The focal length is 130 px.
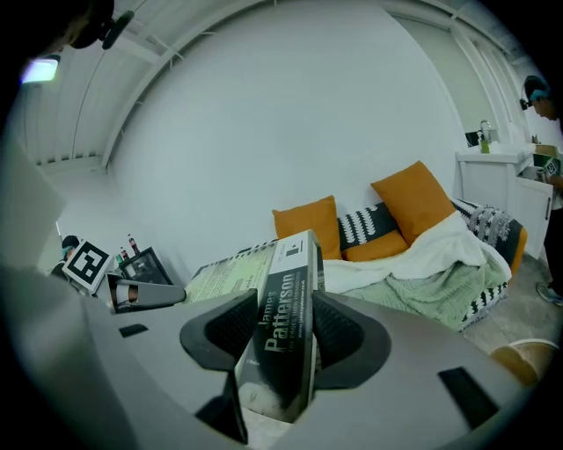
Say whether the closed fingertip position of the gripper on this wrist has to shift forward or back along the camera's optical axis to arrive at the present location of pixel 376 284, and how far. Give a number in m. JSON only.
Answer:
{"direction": "forward", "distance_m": 0.396}

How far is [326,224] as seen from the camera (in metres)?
0.67

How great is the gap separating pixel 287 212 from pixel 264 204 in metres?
0.20

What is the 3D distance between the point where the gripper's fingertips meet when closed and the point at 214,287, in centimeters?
9.9

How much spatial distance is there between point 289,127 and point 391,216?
0.81 metres

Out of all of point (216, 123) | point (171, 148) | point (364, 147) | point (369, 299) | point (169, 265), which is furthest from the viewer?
point (169, 265)

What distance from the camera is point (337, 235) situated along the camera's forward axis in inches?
26.34

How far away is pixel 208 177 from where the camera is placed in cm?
88.8

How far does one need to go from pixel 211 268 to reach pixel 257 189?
0.74m

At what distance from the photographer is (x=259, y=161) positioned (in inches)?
31.32

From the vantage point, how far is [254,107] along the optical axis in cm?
68.6

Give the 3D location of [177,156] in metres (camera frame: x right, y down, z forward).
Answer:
(-0.927, -0.604, 0.877)

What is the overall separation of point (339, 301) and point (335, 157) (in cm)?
82.3

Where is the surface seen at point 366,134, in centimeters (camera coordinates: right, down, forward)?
(48.5, -54.9, 63.2)

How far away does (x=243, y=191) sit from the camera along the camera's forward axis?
872 mm

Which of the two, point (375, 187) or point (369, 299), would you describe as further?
point (375, 187)

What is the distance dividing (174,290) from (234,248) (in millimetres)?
902

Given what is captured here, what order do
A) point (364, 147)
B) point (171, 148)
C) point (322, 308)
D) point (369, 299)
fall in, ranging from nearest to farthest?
point (322, 308), point (369, 299), point (364, 147), point (171, 148)

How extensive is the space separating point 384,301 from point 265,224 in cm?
79.3

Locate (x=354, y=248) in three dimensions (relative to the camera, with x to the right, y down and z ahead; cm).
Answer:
(39.2, 12.6, 70.7)

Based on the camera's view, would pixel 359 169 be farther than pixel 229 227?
No

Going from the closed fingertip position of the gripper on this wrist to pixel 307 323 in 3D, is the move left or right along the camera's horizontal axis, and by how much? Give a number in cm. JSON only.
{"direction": "right", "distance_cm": 2.4}

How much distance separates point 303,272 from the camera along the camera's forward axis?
0.377ft

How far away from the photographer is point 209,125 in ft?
2.49

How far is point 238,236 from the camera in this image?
3.231ft

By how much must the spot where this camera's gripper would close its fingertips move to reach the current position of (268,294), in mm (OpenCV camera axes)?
(-8, 9, 5)
